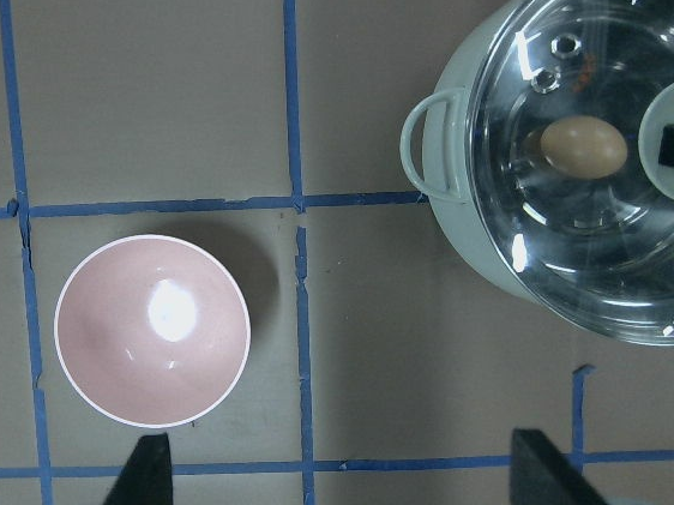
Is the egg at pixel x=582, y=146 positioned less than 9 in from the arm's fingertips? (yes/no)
No
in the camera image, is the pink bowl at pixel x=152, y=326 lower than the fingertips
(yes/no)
No.
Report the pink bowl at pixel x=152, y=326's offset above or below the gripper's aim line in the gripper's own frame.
It's 1.8 in down.
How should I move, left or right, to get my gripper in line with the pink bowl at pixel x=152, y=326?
The answer is left.
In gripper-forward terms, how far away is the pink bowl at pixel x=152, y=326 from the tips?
Roughly 12.4 in.
